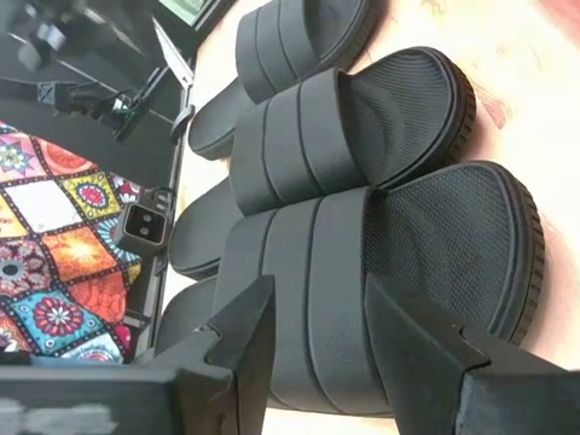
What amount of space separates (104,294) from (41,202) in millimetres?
619

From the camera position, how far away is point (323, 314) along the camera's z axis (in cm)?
15.2

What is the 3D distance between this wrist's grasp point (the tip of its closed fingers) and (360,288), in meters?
0.04

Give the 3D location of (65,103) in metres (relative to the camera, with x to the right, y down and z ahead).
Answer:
(-0.436, -0.222, 0.752)

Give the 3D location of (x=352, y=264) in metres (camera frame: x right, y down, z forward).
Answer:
(0.024, 0.018, 0.153)

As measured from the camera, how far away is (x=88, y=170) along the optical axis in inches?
97.11

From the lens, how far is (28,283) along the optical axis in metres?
1.85

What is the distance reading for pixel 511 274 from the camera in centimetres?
13.0

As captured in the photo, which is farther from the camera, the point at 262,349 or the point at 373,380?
the point at 373,380

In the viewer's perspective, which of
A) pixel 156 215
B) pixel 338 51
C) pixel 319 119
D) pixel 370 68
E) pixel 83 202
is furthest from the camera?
pixel 83 202

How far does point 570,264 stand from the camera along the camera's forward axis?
140 mm

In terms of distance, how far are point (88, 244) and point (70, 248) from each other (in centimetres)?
10.4

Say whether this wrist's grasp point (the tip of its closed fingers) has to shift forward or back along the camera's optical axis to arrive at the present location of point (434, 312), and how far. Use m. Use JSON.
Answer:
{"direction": "back", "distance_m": 0.030}

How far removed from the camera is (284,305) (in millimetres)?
162

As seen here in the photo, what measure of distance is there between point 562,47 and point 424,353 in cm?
18.1

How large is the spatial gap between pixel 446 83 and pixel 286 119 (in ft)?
0.29

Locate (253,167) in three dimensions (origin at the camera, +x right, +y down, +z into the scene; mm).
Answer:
(-22, -30, 234)

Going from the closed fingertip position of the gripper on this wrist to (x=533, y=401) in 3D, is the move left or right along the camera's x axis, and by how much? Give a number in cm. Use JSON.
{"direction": "right", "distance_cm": 1.9}

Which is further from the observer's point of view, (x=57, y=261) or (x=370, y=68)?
(x=57, y=261)

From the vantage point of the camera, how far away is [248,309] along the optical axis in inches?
3.14

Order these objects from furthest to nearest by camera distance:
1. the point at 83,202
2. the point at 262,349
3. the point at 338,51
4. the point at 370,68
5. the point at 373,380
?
the point at 83,202
the point at 338,51
the point at 370,68
the point at 373,380
the point at 262,349

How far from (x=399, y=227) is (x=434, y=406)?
11.0cm

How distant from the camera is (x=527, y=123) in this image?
17.7cm

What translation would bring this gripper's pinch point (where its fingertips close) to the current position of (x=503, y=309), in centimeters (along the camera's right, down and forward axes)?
(6.0, 1.1, 1.8)

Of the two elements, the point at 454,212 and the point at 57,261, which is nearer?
the point at 454,212

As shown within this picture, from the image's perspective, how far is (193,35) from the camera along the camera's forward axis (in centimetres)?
71.0

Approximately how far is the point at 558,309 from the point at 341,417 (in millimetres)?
104
